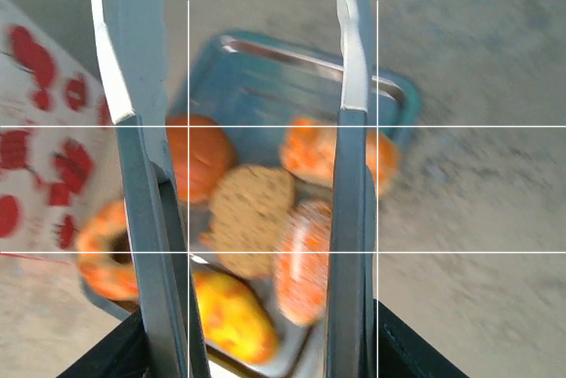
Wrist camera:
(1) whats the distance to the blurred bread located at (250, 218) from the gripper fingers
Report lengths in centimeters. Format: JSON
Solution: {"result_cm": 27.9}
